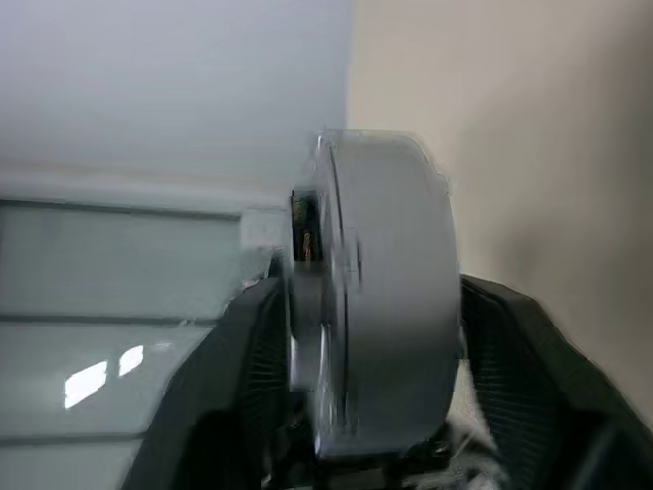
Could you work out the distance between the point at (345, 429) and the point at (552, 347)?
A: 1.2 inches
B: 1.9 inches
C: 0.5 inches
D: 0.8 inches
Answer:
B
What's the length of the vector from the point at (294, 288) to the lid seen at (398, 296)?
A: 0.9 inches
B: 0.5 inches
Answer:
A
Taking 8.1 inches as the threshold, is the motor housing seen at (303, 229) beyond it from the camera?
A: Yes
B: No
Answer:
B
Determine the distance from the point at (375, 186) to the motor housing seen at (303, 229).
Answer:
0.8 inches
Which is nearer to the camera, would you say: the point at (552, 347) or the point at (345, 429)?
A: the point at (552, 347)
B: the point at (345, 429)
Answer:
A
